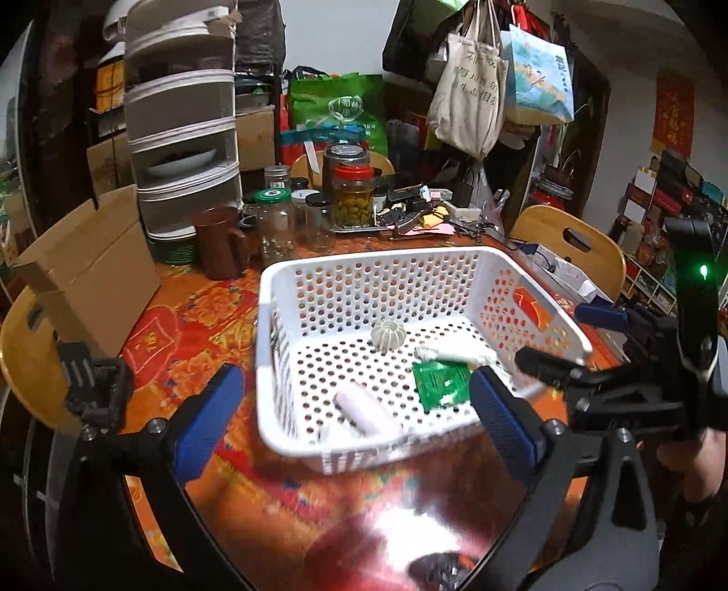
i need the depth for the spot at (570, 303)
Approximately 18.1 in
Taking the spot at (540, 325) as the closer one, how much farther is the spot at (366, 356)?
Approximately 2.7 in
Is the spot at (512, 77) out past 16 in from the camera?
Yep
